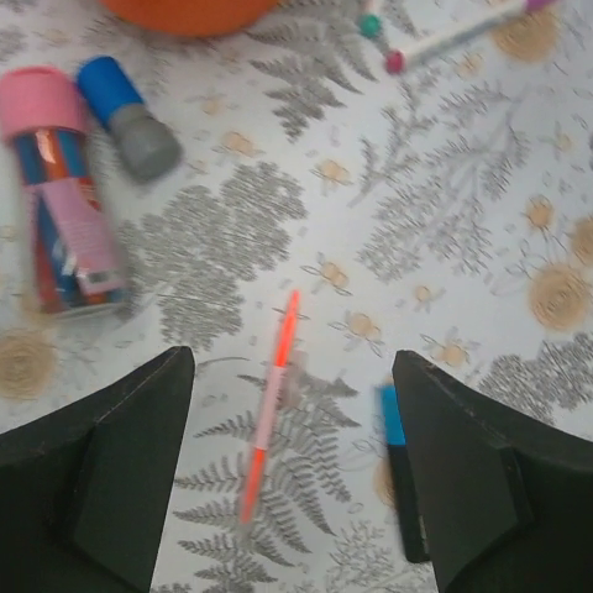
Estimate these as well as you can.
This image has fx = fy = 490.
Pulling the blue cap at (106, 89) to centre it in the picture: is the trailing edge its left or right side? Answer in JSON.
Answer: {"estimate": "left"}
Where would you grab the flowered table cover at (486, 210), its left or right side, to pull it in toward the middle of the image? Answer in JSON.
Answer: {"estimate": "left"}
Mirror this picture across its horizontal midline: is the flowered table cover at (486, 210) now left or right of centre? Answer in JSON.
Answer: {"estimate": "right"}
